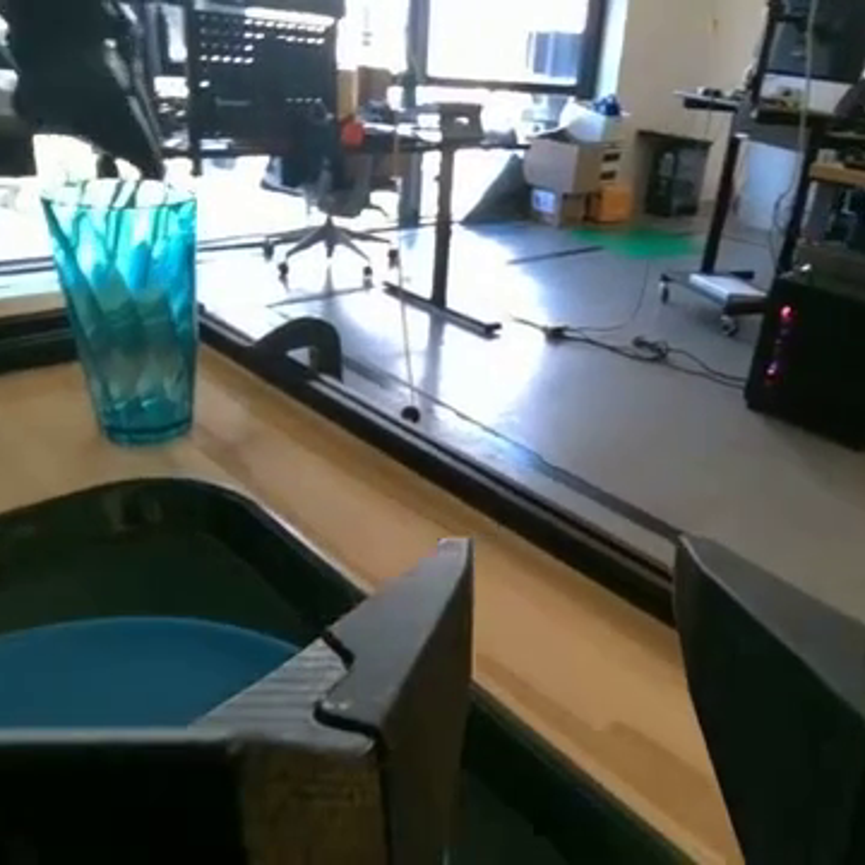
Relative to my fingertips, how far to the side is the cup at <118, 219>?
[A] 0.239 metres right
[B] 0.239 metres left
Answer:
[B]
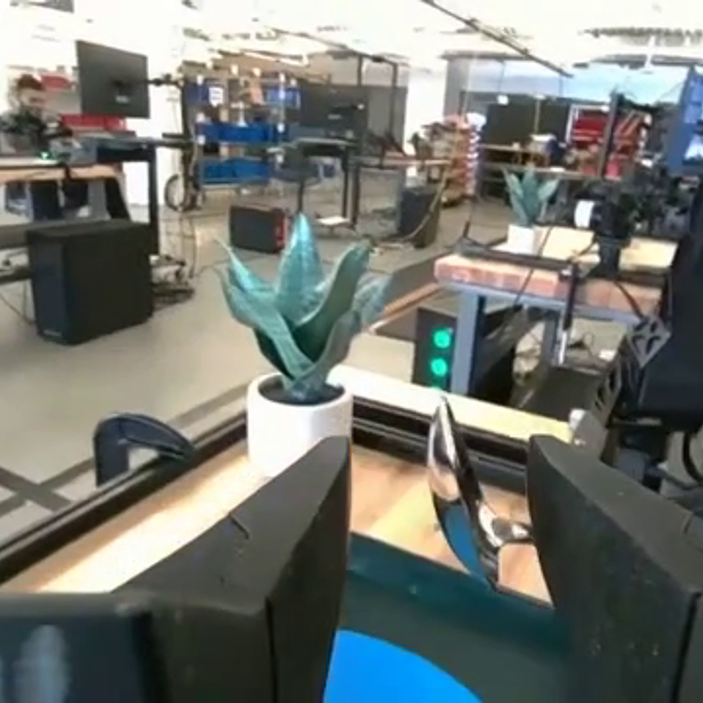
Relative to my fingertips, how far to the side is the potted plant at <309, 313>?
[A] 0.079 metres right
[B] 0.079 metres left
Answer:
[B]
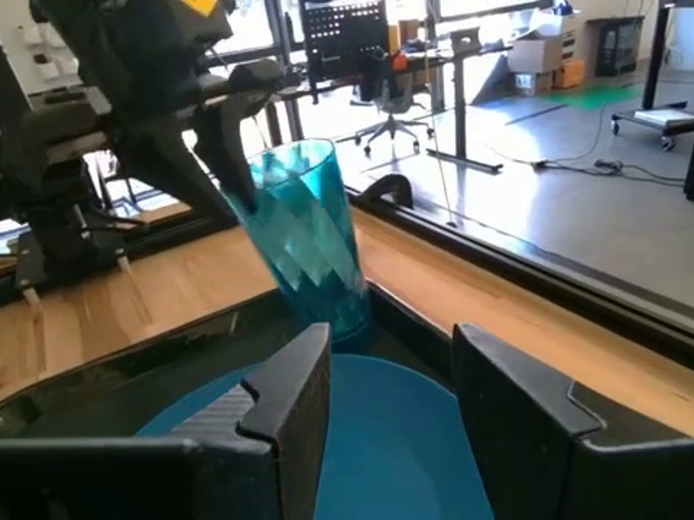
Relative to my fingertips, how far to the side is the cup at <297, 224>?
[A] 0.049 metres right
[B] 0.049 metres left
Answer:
[B]
